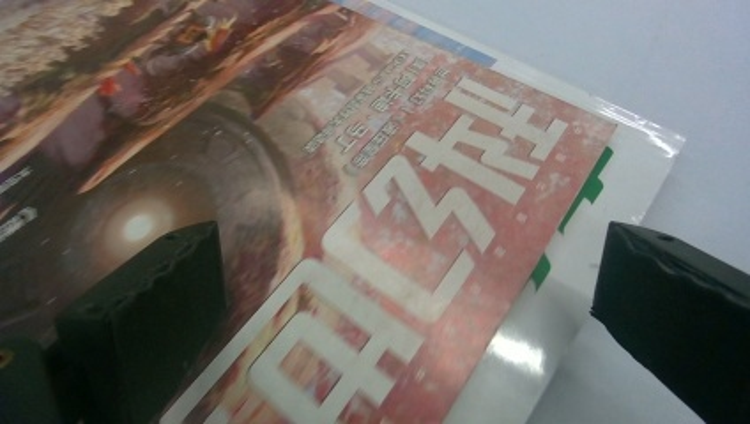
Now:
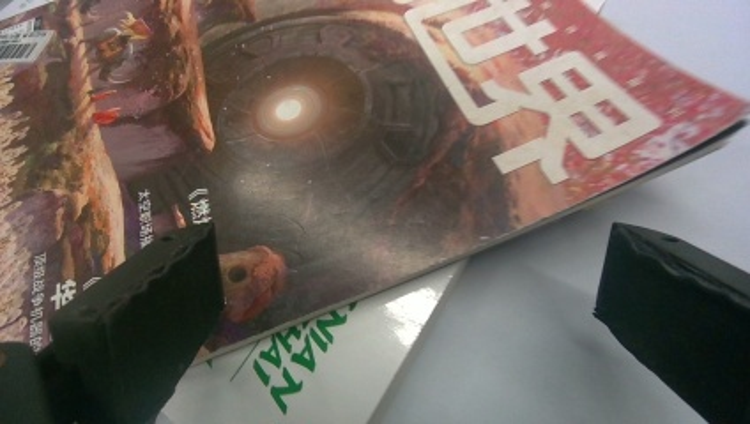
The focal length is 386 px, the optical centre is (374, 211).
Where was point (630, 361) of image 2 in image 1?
out of view
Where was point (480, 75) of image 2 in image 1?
moved
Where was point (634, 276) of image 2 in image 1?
on the gripper
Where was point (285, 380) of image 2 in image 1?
out of view
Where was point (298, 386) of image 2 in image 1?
out of view
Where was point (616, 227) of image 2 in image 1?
on the gripper
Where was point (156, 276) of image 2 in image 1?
on the gripper
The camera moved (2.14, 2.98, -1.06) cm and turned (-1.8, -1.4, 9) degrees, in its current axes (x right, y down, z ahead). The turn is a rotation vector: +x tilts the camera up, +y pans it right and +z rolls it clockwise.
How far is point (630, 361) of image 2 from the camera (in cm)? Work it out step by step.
Match in image 1: out of view, so can't triangulate
Estimated depth ≈ 10.1 cm
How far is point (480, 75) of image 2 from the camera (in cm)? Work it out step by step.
Match in image 1: it moved, so can't triangulate
Estimated depth ≈ 11.3 cm
